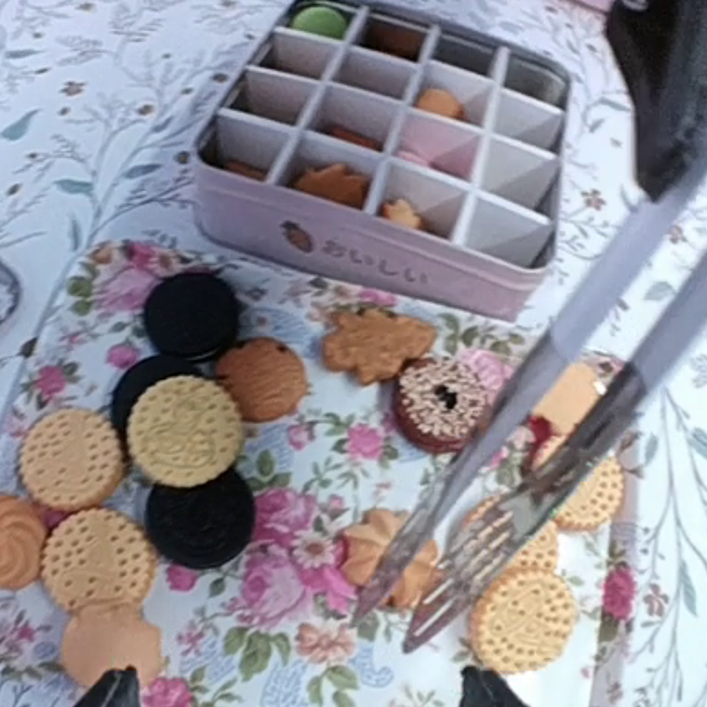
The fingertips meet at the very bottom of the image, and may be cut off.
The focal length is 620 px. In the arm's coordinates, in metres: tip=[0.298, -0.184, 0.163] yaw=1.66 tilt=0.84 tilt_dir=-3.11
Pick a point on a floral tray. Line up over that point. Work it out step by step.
Floral tray: pixel (269, 667)
Going straight down, the gripper lands at: (276, 659)
Gap right in the picture: about -0.003 m
Gap up in the picture: about -0.003 m
Picture right, in the arm's axes = (cos(yaw), sin(yaw)) = (cos(1.66), sin(1.66)) = (-0.089, 0.996)
Picture up, in the arm's axes = (-sin(yaw), cos(yaw)) = (-0.996, -0.089)
Move = gap right * picture right + gap up * picture up = -0.003 * (-0.089, 0.996) + (-0.003) * (-0.996, -0.089) = (0.003, -0.003) m
Target = tip + move = (0.298, -0.184) + (0.003, -0.003) = (0.301, -0.187) m
Distance to move = sqrt(0.003^2 + (-0.003)^2) = 0.004 m
Lined up to begin with (within 0.02 m)? 0.004 < 0.02, so yes
